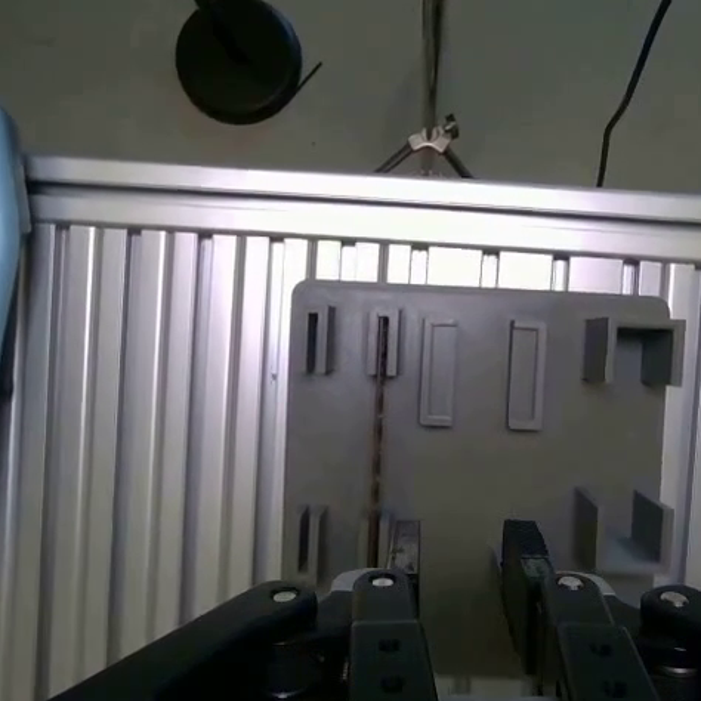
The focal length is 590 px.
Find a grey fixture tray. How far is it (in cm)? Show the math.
Location: (524, 395)
Opposite edges: (471, 674), (489, 290)
Span in the image = sqrt((489 - 471)^2 + (674 - 290)^2) = 384 px
Actual span ≈ 21.4 cm
Depth = focal length * actual span / span in the image = 590 * 21.4 / 384 = 32.9 cm
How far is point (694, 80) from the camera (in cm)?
110.4
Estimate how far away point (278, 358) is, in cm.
32.5
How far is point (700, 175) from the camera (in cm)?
111.1
